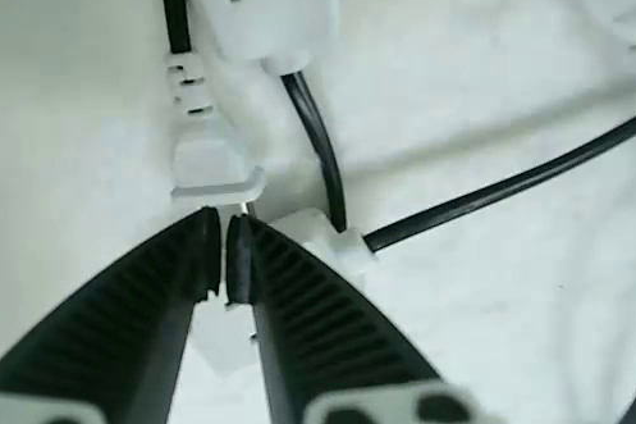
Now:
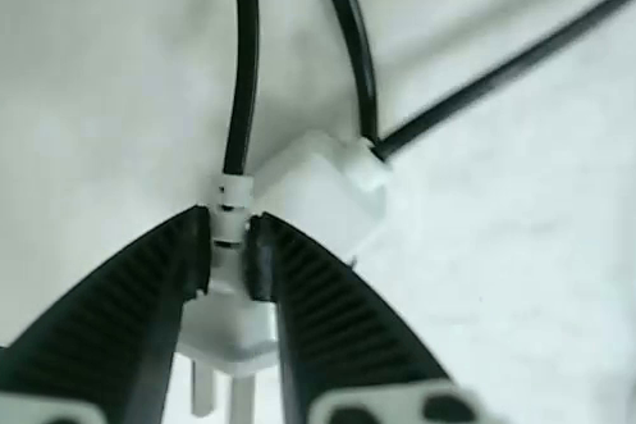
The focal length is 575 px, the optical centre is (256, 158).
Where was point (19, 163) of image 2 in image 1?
[19, 224]
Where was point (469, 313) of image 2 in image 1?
hidden
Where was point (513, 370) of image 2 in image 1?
out of view
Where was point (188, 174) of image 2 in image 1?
hidden
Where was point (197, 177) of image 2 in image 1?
hidden
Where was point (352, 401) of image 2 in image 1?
on the gripper
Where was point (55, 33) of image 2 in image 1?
[70, 116]
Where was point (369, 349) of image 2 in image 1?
on the gripper
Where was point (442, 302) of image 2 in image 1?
hidden
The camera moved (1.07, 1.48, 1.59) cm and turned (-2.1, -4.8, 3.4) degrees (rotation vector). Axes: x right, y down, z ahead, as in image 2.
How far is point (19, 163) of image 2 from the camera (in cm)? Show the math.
In image 1: (19, 224)
Lens distortion: small
Without the rotation = (19, 224) rotated by (2.1, 4.8, -3.4) degrees = (78, 213)
Shift in x = 78 - 19 = 59 px
Pixels from centre = 78 - 256 = -178 px
Depth = (focal length * move right - pixels from centre * move ahead) / shift = (575 * 1.07 - (-178) * 1.59) / 59 = (615.25 - (-283.02)) / 59 = 898.27 / 59 = 15.2 cm
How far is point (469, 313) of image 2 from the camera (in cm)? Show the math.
In image 1: hidden, so can't triangulate
Estimated depth ≈ 16.8 cm
